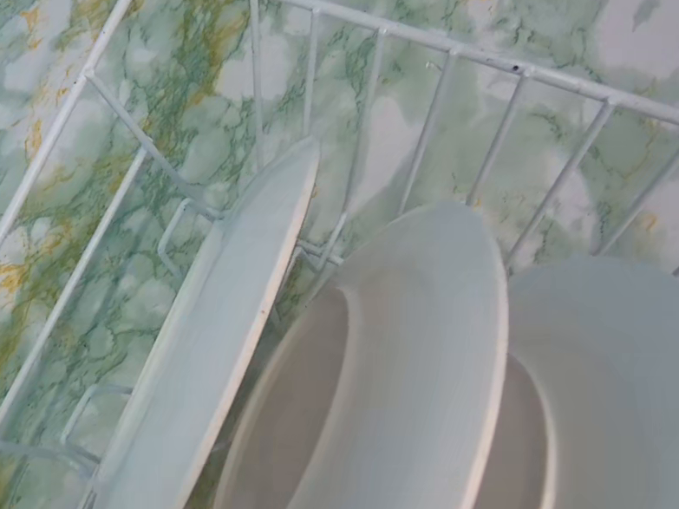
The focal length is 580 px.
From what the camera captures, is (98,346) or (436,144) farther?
(436,144)

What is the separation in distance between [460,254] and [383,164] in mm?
170

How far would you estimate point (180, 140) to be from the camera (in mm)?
334

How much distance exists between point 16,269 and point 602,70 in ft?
1.087

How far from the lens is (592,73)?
34.5 centimetres

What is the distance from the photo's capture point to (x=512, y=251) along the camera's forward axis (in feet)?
1.034

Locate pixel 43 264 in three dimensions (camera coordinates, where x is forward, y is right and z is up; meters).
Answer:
(0.311, -0.171, -0.005)

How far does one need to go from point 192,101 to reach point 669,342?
0.261 metres

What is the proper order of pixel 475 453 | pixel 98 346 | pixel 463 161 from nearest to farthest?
pixel 475 453 < pixel 98 346 < pixel 463 161

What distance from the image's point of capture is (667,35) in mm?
351

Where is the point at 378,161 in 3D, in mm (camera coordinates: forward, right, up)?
(329, 17, 46)

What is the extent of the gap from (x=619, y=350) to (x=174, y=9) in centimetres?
30.3

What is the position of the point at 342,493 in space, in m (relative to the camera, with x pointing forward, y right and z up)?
(0.148, 0.000, -0.056)

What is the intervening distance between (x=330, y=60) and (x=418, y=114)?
5.8cm

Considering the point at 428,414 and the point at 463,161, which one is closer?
the point at 428,414

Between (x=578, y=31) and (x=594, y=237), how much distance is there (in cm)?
10.6

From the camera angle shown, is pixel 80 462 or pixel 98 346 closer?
pixel 80 462

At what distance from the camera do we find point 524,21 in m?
0.352

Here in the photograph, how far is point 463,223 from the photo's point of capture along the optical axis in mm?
173

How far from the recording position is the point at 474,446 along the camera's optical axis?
0.413 ft

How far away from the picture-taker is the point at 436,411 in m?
0.139

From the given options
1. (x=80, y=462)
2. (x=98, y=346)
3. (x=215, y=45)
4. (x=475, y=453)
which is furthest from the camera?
(x=215, y=45)

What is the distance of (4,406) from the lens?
0.285 m
